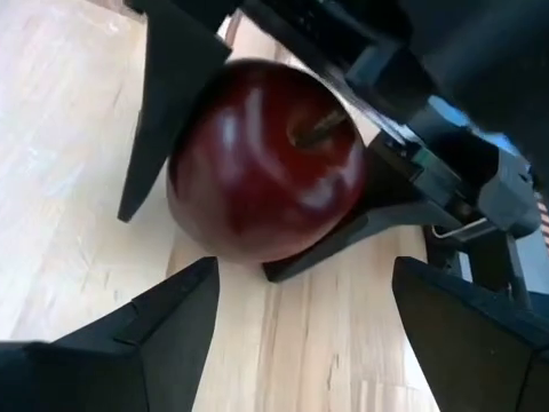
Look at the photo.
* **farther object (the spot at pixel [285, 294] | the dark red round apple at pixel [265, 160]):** The spot at pixel [285, 294].
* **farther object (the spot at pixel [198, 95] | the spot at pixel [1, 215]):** The spot at pixel [1, 215].
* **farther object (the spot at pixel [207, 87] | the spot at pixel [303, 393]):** The spot at pixel [303, 393].
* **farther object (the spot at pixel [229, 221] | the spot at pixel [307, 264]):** The spot at pixel [307, 264].
